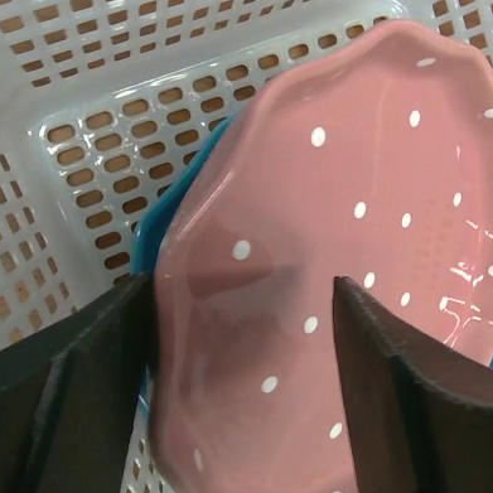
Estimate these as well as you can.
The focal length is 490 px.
Suppose the pink dotted plate at (385, 131) gets bumped leftward in the photo. Does that move it toward the centre?
yes
Suppose someone pokes the pink dotted plate at (385, 131) so it slides left in the picture; does it go away from the centre or toward the centre of the frame?
toward the centre
If the camera were level and pointing due north, would the plastic bin at (57, 47) be toward the east or west?
west
